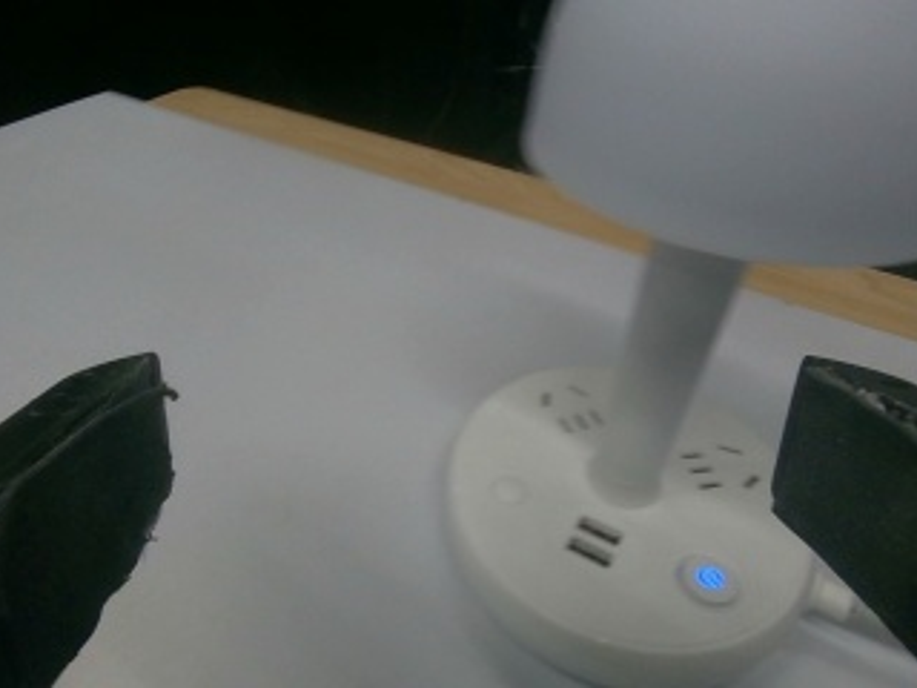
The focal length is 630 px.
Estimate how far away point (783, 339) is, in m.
0.308
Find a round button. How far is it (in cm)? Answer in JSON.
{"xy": [709, 580], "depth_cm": 18.0}
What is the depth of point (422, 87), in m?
1.559
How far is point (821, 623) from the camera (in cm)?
20.1
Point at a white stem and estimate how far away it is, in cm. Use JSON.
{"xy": [692, 279], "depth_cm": 14.9}
